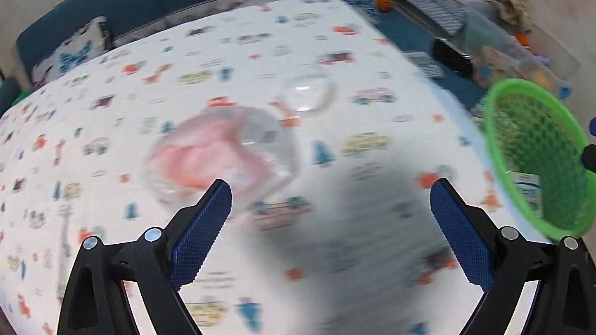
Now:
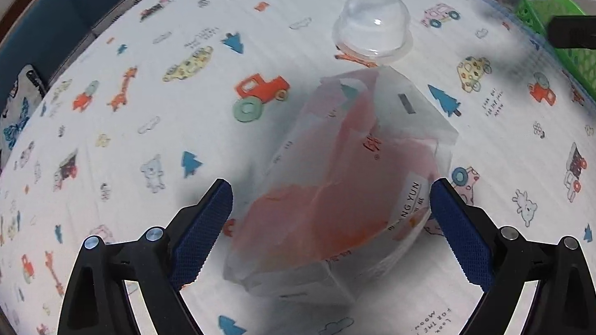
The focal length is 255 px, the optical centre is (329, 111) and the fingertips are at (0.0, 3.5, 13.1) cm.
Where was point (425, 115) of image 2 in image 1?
[278, 150]
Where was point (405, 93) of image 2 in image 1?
[277, 132]
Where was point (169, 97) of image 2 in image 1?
[176, 90]
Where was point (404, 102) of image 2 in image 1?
[268, 136]
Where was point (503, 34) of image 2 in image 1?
[426, 124]
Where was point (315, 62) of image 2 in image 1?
[257, 101]
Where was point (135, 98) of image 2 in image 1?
[160, 83]
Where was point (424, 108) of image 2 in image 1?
[282, 146]
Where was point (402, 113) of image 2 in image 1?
[259, 140]
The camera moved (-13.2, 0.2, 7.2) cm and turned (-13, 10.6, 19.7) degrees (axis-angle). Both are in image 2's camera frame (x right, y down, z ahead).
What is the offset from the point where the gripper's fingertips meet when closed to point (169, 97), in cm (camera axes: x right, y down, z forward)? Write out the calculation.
In image 1: (176, 90)
Lens distortion: too large to triangulate
Depth ≈ 17.6 cm
Right of the camera ≈ -12.8 cm
Down from the camera ≈ -1.1 cm
From the fingertips = (right, down, depth) − fingertips = (-12.8, -1.1, 17.6) − (0.0, 3.5, 13.1) = (-12.8, -4.6, 4.5) cm
Between the fingers? no
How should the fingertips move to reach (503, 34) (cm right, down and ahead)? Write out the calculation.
In image 1: (426, 124)
Lens distortion: too large to triangulate
Depth ≈ 21.3 cm
Right of the camera ≈ 18.4 cm
Down from the camera ≈ -8.0 cm
From the fingertips = (right, down, depth) − fingertips = (18.4, -8.0, 21.3) − (0.0, 3.5, 13.1) = (18.4, -11.5, 8.2) cm
Between the fingers? no
